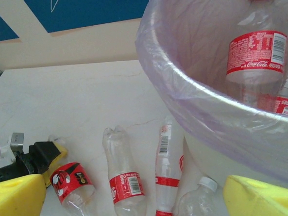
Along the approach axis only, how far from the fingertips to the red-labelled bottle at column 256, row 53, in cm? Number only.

15.7

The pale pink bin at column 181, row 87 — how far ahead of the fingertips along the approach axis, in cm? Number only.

6.2

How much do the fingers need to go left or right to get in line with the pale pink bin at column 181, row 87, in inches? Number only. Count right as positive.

1.3

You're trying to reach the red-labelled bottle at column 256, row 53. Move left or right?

right

